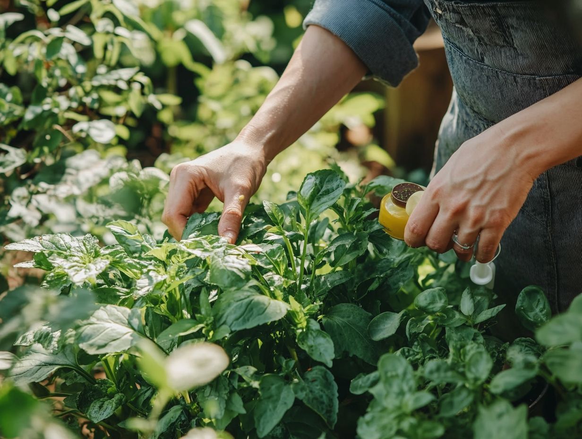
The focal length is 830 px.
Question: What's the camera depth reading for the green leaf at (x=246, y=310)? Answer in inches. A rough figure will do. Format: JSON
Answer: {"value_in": 35}

